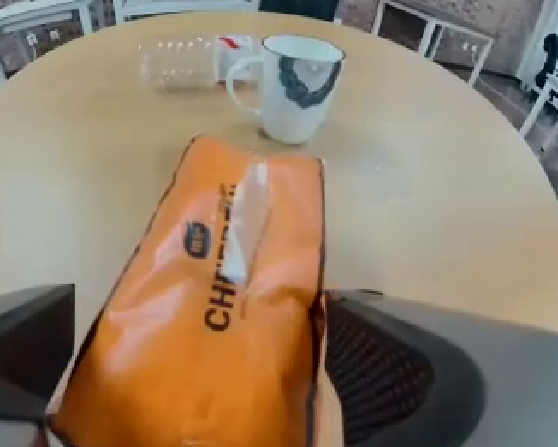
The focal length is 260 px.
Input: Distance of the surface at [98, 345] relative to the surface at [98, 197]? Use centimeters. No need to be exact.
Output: They're about 16 cm apart.
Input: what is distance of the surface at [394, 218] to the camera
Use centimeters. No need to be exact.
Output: It's roughly 24 cm from the lens.
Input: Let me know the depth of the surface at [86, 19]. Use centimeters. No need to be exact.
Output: Estimated at 92 cm.
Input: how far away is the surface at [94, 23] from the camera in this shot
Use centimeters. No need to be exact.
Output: It's 129 cm away.
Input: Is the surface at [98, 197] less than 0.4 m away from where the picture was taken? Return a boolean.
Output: True
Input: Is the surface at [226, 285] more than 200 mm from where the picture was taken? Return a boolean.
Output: False
